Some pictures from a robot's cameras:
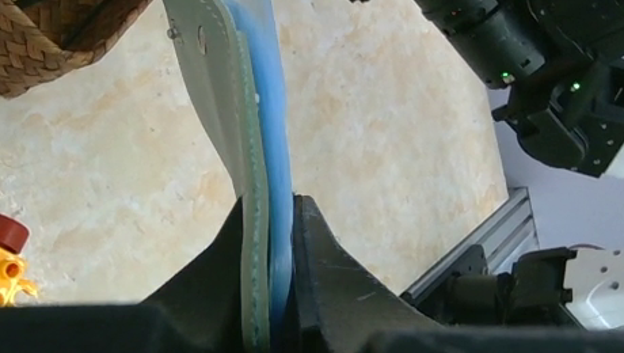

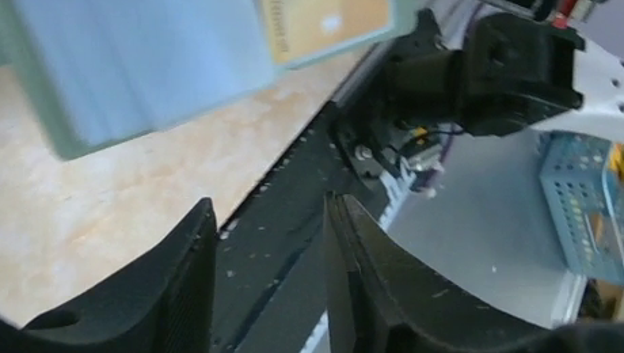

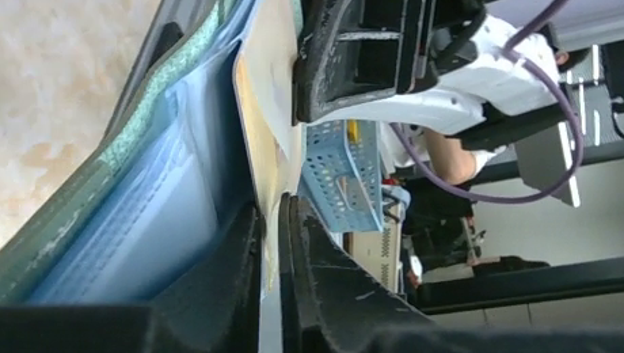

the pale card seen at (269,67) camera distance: 0.139 m
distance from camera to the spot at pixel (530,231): 5.000 m
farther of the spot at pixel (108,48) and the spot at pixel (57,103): the spot at pixel (108,48)
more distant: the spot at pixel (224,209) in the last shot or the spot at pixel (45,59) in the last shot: the spot at pixel (45,59) in the last shot
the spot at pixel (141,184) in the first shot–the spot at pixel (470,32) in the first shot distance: 0.234 m
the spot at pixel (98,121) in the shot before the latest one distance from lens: 0.205 m
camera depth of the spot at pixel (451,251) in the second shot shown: 0.618 m
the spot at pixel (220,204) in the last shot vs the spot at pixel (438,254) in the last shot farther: the spot at pixel (438,254) in the last shot
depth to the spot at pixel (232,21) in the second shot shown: 0.210 m
